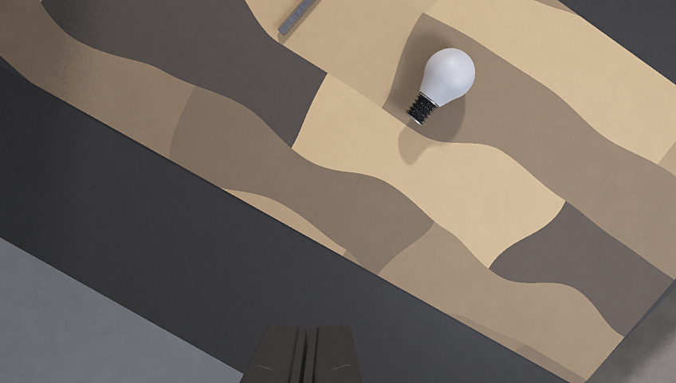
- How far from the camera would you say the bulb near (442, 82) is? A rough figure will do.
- Roughly 0.30 m
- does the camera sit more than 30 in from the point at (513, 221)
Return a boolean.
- False
